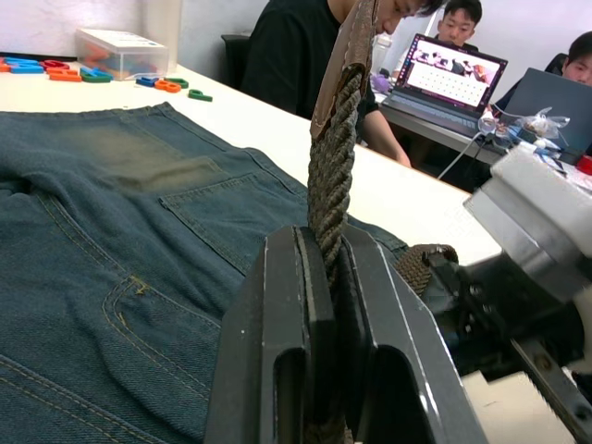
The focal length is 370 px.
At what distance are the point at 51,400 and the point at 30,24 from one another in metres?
0.629

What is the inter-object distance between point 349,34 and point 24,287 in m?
0.243

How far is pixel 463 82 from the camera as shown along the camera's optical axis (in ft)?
4.607

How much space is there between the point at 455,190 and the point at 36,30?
0.737 metres

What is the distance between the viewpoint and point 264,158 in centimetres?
48.6

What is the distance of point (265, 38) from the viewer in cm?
87.7

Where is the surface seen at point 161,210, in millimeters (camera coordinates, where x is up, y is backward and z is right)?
(9, -326, -118)

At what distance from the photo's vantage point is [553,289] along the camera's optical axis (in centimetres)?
12.1

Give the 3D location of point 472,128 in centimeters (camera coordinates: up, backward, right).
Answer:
(32.5, -127.6, 62.6)

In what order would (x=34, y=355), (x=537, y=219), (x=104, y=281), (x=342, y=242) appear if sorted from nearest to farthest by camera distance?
(x=342, y=242) < (x=537, y=219) < (x=34, y=355) < (x=104, y=281)

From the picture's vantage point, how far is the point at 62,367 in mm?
190

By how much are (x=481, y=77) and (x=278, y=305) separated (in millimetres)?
1589

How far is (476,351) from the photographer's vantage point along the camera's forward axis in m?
0.167

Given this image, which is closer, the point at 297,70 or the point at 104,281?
the point at 104,281

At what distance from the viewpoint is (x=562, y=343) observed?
154mm

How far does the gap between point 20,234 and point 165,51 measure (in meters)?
0.547

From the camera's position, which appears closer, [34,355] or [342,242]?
[342,242]

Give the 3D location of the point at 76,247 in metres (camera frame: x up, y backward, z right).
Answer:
(-0.019, -0.262, -0.156)

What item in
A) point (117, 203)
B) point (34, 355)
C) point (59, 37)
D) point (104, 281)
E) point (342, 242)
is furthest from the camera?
point (59, 37)

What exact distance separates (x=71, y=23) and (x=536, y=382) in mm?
782

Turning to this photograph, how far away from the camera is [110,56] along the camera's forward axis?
0.618 m

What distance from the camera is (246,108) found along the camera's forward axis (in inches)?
27.61

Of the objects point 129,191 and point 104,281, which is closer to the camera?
point 104,281
